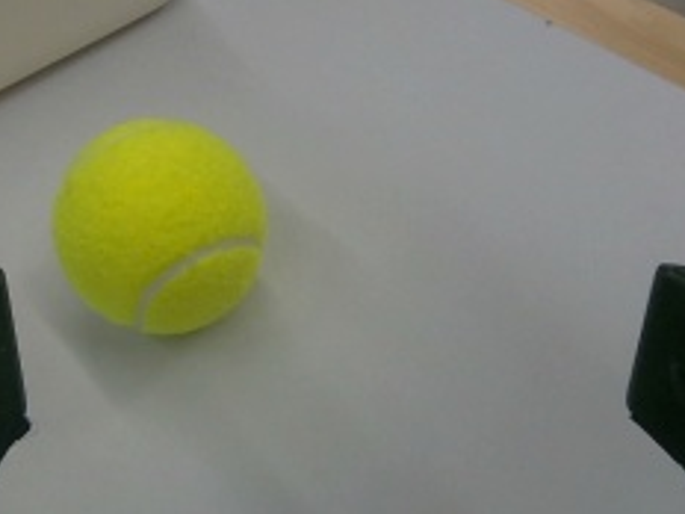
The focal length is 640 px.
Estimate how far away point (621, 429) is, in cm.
20.5
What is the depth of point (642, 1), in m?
0.39
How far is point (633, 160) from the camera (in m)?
0.28
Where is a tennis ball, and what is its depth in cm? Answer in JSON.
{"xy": [160, 208], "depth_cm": 17.4}
